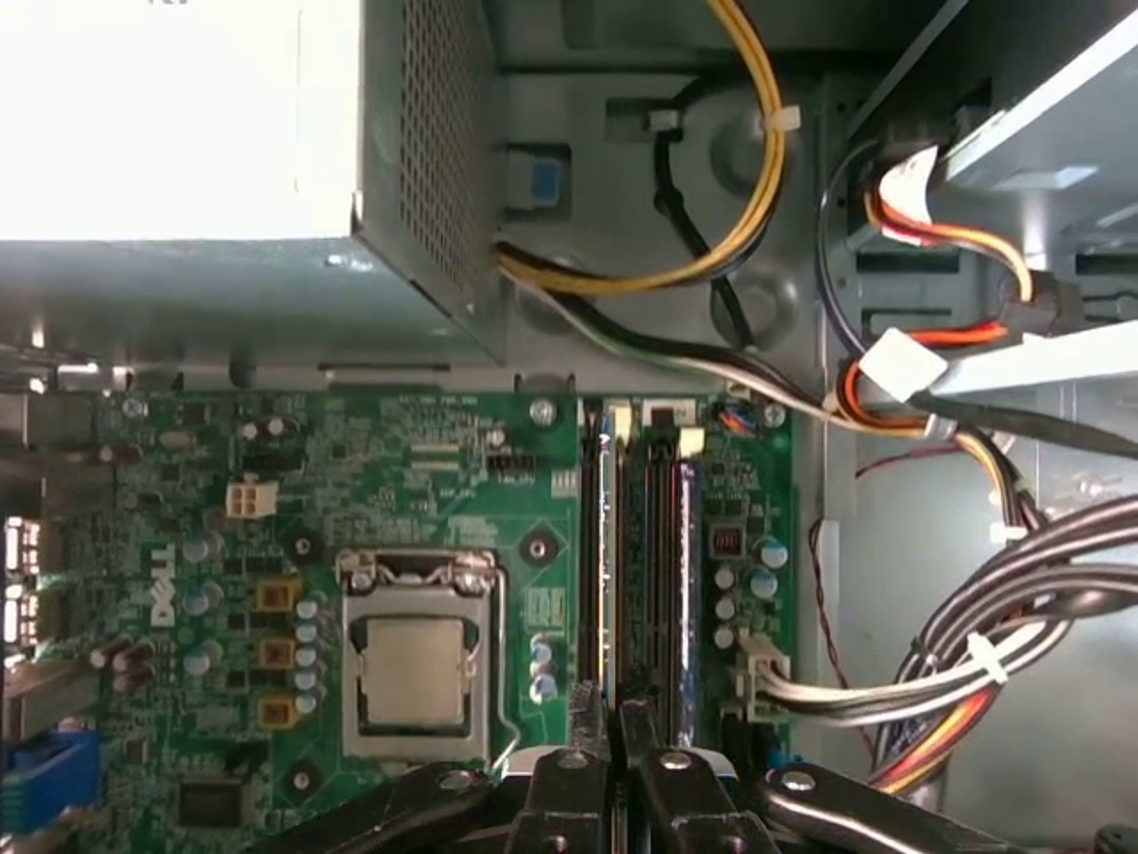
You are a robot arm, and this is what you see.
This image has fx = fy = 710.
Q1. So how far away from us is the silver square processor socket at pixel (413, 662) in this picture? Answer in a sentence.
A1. It's roughly 21.9 cm from the lens.

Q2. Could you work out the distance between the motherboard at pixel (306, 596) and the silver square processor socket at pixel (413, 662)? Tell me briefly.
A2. Just about 4.0 cm.

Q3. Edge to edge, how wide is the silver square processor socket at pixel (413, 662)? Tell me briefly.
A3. roughly 3.4 cm

